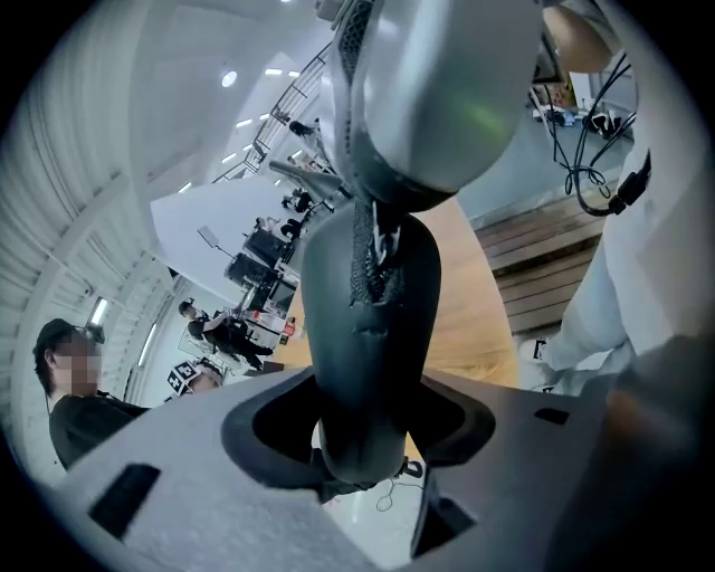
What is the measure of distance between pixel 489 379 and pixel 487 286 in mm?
189

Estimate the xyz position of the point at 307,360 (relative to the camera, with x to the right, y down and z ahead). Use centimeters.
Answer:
(-19.4, 29.1, 61.0)

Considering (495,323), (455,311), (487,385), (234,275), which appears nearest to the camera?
(487,385)

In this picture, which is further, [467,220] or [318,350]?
[467,220]

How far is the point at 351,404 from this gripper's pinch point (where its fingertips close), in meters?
0.049

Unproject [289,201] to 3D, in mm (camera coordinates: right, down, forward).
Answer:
(-1988, -2457, 4453)

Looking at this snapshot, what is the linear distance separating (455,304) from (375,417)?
0.358 m

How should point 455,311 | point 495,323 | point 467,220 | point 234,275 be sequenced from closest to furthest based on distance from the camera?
point 495,323 → point 455,311 → point 467,220 → point 234,275

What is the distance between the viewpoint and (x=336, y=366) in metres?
0.062

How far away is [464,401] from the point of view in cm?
4.9

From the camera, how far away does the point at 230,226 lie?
327.6cm

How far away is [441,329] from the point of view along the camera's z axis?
0.345m

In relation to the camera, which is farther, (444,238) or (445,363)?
(444,238)

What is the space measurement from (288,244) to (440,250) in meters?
3.966

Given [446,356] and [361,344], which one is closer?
[361,344]

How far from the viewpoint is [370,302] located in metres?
0.054

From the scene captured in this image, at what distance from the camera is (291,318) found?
2.968ft

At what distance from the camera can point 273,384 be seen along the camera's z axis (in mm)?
63

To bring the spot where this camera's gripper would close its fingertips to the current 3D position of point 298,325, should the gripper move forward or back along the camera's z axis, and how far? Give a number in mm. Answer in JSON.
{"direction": "forward", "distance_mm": 641}

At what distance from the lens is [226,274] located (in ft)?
9.198

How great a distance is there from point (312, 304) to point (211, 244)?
11.225ft

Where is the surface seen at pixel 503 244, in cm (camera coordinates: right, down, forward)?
(86.3, -24.6, 80.6)

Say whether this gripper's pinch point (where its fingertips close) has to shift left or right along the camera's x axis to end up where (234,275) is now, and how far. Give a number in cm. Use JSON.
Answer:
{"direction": "left", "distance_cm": 237.7}

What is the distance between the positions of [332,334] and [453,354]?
33.8 centimetres

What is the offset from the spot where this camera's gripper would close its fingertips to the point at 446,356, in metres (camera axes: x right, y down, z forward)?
(0.173, 0.094, 0.198)

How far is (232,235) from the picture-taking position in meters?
3.273

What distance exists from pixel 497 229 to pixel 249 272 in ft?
11.966
